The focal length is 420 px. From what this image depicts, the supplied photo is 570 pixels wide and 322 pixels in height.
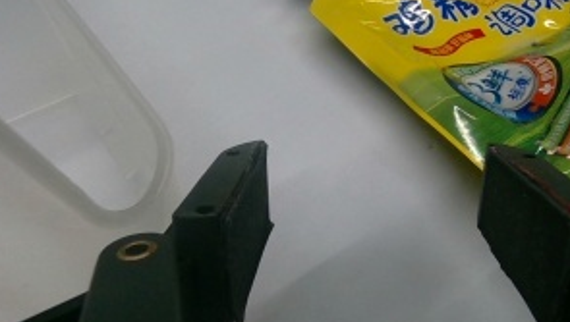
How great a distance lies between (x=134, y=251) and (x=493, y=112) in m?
0.111

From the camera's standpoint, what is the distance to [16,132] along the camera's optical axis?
0.558ft

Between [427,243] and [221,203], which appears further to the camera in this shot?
[427,243]

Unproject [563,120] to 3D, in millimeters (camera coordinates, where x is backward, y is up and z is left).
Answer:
(-117, 12, -84)

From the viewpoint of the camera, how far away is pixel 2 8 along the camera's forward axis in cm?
22.6

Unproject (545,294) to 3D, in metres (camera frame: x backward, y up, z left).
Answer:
(-0.069, -0.023, -0.046)

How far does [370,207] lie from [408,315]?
0.034m

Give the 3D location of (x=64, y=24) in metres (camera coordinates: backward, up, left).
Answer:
(-0.212, 0.067, 0.106)

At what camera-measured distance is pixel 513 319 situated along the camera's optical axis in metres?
0.103

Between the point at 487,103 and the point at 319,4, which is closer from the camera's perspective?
the point at 487,103

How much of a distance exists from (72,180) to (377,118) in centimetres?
10.9

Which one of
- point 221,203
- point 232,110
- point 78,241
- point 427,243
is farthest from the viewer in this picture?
point 232,110

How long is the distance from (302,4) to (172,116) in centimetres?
8.7

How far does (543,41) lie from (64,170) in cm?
18.5

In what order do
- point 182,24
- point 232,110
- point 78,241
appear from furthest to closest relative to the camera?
point 182,24 → point 232,110 → point 78,241

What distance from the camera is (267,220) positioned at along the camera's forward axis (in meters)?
0.108

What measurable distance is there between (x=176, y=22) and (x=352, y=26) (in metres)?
0.088

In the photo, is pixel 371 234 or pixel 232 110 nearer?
pixel 371 234

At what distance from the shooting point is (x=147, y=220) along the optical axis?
14.1cm

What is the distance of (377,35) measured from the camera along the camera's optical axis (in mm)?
159

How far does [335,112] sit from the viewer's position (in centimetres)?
15.5

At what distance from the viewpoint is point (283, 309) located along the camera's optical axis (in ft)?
0.371

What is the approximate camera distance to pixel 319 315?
11.1 cm
